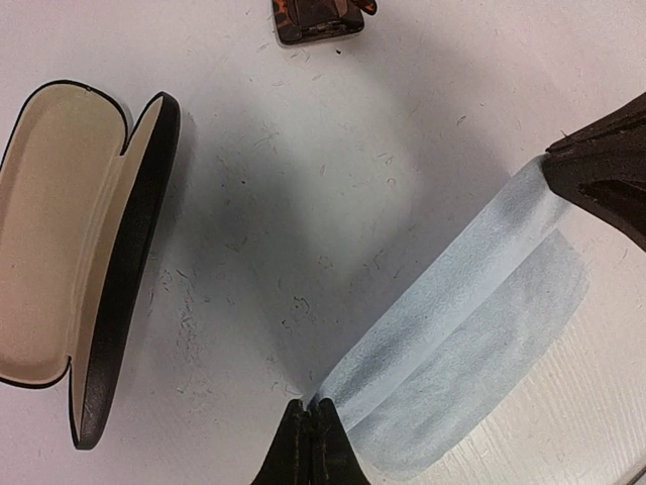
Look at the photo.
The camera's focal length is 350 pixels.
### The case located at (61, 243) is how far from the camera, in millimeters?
Roughly 145 millimeters.

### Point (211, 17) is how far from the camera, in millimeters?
Roughly 166 millimeters.

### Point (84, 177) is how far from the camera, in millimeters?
Roughly 147 millimeters.

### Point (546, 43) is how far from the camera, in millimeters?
Roughly 148 millimeters.

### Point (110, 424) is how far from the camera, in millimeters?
Roughly 147 millimeters.

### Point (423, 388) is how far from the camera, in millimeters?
Roughly 138 millimeters.

